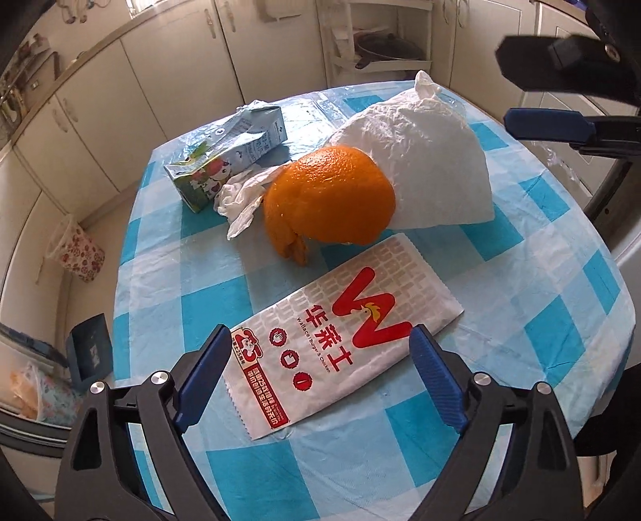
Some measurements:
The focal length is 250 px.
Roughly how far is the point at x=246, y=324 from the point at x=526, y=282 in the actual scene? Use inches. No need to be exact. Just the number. 8
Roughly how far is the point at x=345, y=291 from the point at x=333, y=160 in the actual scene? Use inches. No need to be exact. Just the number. 3
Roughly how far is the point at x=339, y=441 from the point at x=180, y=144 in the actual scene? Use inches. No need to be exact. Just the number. 15
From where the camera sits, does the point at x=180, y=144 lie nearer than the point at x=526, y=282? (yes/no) No
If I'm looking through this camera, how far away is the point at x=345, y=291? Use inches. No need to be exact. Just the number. 6
